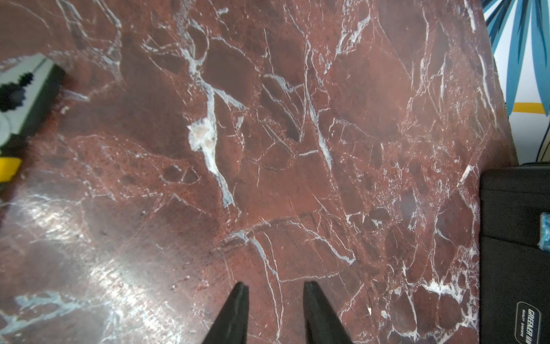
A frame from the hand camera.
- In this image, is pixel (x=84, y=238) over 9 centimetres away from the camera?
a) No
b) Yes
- b
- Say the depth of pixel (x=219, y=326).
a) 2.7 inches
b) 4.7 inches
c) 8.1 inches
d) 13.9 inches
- a
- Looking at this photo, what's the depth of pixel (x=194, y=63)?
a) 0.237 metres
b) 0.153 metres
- b
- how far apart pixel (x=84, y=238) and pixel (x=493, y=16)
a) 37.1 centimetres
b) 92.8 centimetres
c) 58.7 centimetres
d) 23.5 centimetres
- c
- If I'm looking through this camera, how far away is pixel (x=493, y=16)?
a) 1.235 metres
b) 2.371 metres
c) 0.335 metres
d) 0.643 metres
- c
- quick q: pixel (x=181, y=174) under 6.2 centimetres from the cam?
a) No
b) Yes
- a
